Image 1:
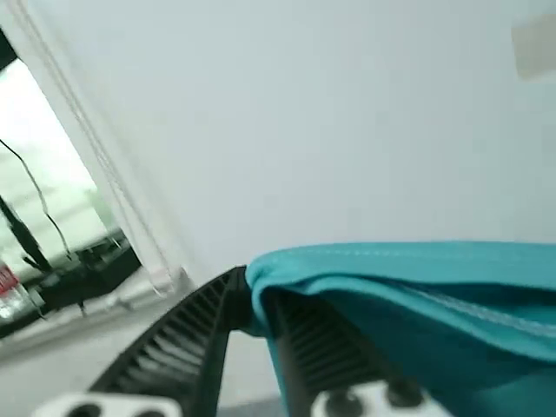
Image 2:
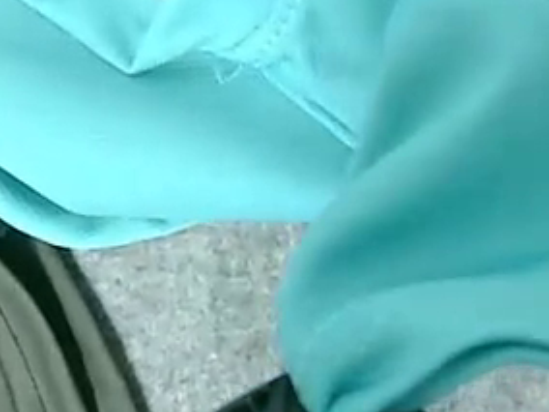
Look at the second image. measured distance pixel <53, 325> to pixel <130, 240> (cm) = 3
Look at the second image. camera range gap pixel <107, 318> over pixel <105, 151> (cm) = 4
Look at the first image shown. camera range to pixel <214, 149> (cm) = 60
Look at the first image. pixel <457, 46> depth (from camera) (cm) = 48
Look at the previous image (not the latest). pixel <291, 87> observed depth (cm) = 54
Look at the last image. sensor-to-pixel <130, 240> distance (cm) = 20
